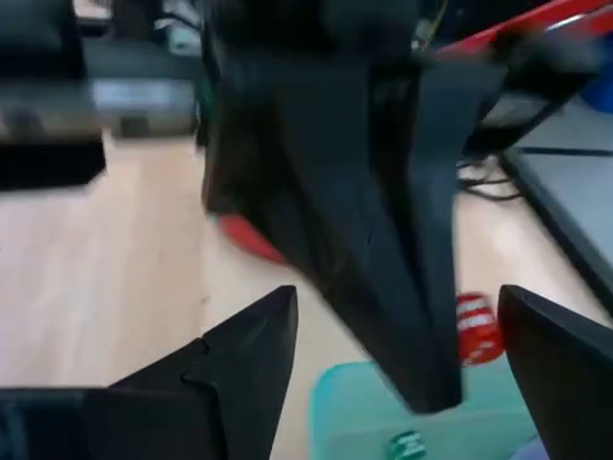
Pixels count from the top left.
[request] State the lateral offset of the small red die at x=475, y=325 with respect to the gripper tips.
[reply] 1.9 centimeters right
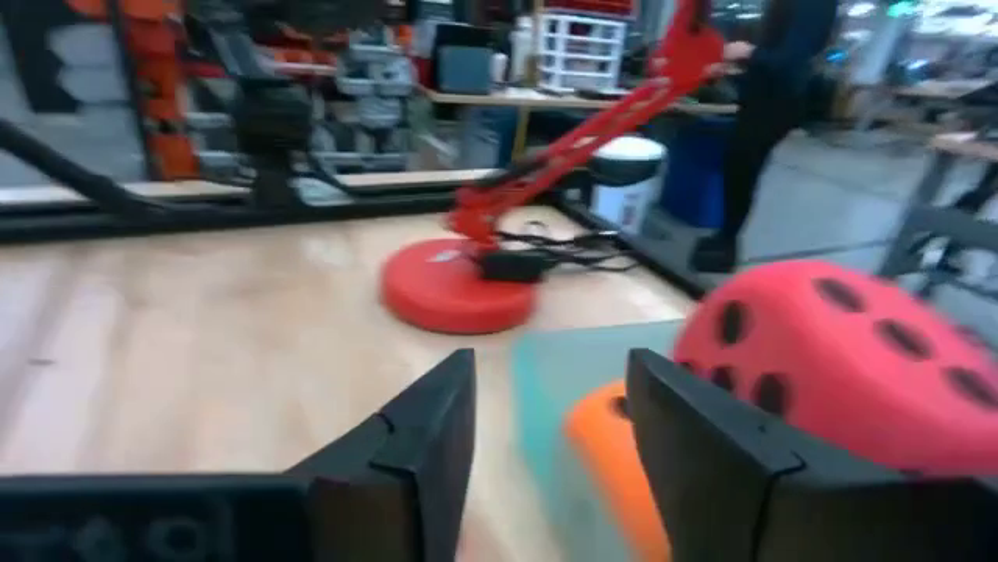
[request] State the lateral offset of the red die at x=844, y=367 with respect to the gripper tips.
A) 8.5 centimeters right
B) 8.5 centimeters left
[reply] A
